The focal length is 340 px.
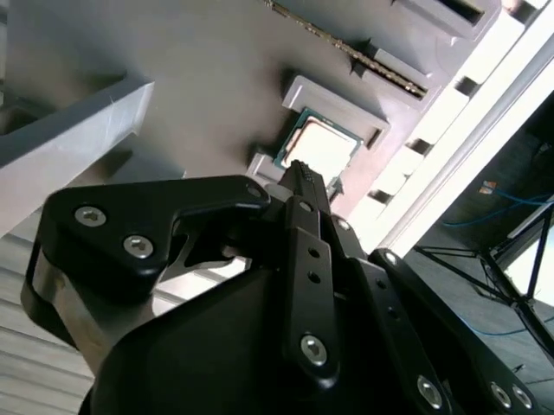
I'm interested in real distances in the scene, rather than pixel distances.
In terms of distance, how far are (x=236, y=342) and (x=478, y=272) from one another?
4.810ft

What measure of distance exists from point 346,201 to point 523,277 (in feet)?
4.13

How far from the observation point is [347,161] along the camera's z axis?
0.19 m

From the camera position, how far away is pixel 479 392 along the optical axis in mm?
79

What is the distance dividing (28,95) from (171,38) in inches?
3.69

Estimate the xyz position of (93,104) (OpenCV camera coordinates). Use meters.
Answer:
(-0.077, -0.043, 0.144)

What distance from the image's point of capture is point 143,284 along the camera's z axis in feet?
0.24

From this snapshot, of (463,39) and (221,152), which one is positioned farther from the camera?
(221,152)

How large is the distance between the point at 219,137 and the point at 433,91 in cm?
11.6

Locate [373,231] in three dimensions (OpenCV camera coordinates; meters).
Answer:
(0.069, 0.019, 0.242)

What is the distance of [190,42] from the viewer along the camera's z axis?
176 mm

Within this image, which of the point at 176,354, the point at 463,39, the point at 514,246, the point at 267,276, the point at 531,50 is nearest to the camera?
the point at 176,354

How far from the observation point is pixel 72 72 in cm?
18.6

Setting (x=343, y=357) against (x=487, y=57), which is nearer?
(x=343, y=357)

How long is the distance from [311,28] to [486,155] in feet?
0.44

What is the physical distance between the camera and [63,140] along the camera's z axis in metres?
0.12

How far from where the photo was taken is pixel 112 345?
0.07 meters

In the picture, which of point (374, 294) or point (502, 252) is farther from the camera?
point (502, 252)

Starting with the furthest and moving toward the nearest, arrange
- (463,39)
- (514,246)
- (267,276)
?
(514,246) > (463,39) > (267,276)

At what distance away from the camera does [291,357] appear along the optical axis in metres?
0.06

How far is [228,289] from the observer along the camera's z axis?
80mm

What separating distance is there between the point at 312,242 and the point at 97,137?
11.1 centimetres

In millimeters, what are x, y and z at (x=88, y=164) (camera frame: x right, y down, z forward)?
(-86, -18, 156)
